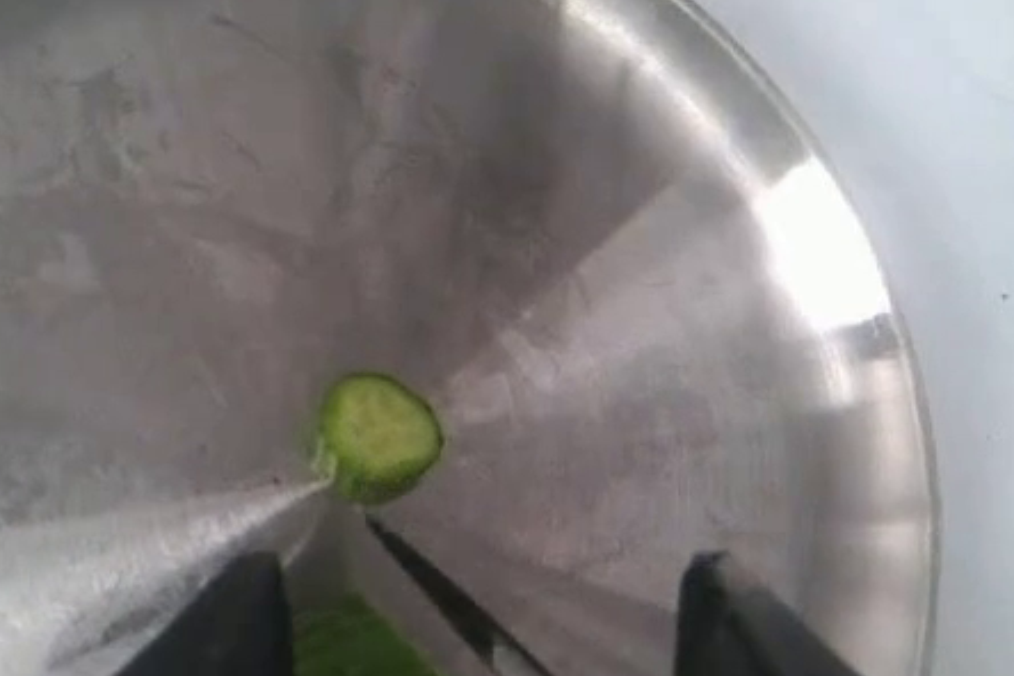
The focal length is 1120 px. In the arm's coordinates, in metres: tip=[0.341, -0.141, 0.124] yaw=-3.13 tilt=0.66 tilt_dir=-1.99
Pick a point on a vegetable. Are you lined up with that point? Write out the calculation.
Vegetable: pixel (377, 435)
Where the gripper would land if it went straight down: (324, 620)
Offset right in the picture ~ 0.007 m
Offset up in the picture ~ 0.033 m
Picture right, in the arm's axes = (cos(yaw), sin(yaw)) = (cos(-3.13), sin(-3.13)) = (-1.000, -0.012)
Picture up, in the arm's axes = (-sin(yaw), cos(yaw)) = (0.012, -1.000)
Move = offset right * picture right + offset up * picture up = 0.007 * (-1.000, -0.012) + 0.033 * (0.012, -1.000) = (-0.007, -0.033) m
Goal = tip + move = (0.341, -0.141) + (-0.007, -0.033) = (0.334, -0.174) m
Distance to move = sqrt((-0.007)**2 + (-0.033)**2) = 0.034 m
Lined up (within 0.02 m)? 0.034 >= 0.02, so no
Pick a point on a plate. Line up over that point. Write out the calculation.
Plate: pixel (19, 183)
Where the gripper would land if it went straight down: (324, 620)
Offset right in the picture ~ -0.059 m
Offset up in the picture ~ 0.080 m
Picture right, in the arm's axes = (cos(yaw), sin(yaw)) = (cos(-3.13), sin(-3.13)) = (-1.000, -0.012)
Picture up, in the arm's axes = (-sin(yaw), cos(yaw)) = (0.012, -1.000)
Move = offset right * picture right + offset up * picture up = -0.059 * (-1.000, -0.012) + 0.080 * (0.012, -1.000) = (0.060, -0.079) m
Goal = tip + move = (0.341, -0.141) + (0.060, -0.079) = (0.401, -0.220) m
Distance to move = sqrt(0.060**2 + (-0.079)**2) = 0.099 m
Lined up already (within 0.02 m)? 0.099 >= 0.02, so no
